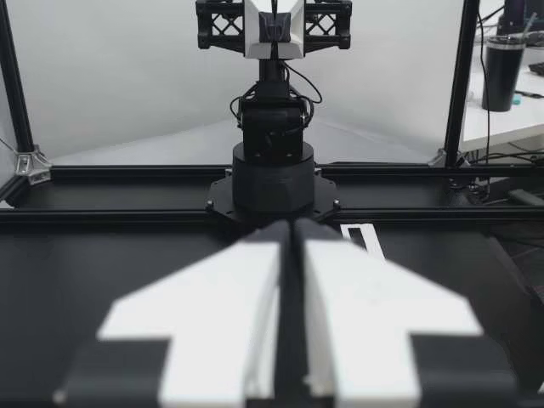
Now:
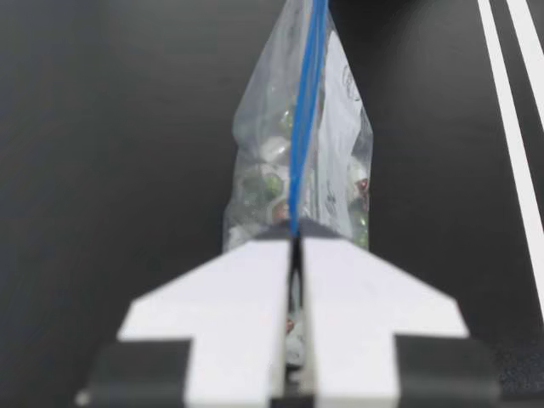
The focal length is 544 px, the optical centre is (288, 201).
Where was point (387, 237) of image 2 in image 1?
out of view
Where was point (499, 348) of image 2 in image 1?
out of view
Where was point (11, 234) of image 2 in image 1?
out of view
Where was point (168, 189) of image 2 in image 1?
out of view
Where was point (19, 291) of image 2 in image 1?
out of view
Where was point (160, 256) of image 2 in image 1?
out of view
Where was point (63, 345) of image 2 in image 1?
out of view
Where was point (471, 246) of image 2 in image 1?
out of view
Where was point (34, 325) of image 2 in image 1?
out of view
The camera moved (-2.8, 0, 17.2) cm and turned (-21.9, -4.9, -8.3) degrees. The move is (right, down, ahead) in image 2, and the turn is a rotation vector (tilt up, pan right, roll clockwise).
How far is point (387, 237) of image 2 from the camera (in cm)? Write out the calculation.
In image 1: out of view, so can't triangulate
Estimated depth ≈ 32.5 cm
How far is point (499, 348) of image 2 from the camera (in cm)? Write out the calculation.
In image 1: out of view, so can't triangulate
Estimated depth ≈ 28.2 cm
